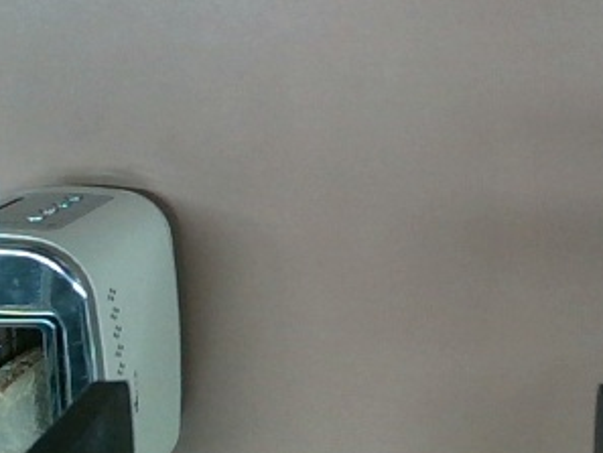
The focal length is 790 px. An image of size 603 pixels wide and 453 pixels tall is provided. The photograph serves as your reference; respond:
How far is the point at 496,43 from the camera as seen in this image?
0.609 m

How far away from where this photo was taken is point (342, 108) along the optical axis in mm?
643

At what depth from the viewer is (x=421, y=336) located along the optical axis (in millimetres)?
684

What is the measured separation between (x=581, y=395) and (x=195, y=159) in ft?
1.271

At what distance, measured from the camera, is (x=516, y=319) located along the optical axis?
2.188 ft

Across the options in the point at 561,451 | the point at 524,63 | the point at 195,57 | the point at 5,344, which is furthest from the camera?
the point at 561,451

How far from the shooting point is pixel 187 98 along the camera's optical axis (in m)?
0.660

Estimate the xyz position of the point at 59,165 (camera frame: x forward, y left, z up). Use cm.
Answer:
(69.1, 20.0, 5.3)

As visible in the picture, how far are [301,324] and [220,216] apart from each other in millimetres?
116

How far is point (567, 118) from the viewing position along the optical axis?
61.6cm

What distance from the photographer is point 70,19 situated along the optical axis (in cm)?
65.6

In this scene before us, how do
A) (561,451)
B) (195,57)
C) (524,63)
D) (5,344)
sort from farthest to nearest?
(561,451)
(195,57)
(524,63)
(5,344)

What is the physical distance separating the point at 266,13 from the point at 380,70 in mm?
103

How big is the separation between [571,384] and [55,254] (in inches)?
16.98

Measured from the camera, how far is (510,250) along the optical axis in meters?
0.652

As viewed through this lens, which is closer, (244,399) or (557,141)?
(557,141)

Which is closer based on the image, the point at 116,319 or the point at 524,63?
the point at 116,319

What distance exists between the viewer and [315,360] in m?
0.703

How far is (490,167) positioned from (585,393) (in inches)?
8.54

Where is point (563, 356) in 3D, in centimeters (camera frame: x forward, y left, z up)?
(66.9, -22.6, -11.2)

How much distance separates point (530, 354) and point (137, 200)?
355mm

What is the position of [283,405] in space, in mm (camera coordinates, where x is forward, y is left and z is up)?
(719, 13, -154)

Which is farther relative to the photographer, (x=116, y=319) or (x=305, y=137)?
(x=305, y=137)
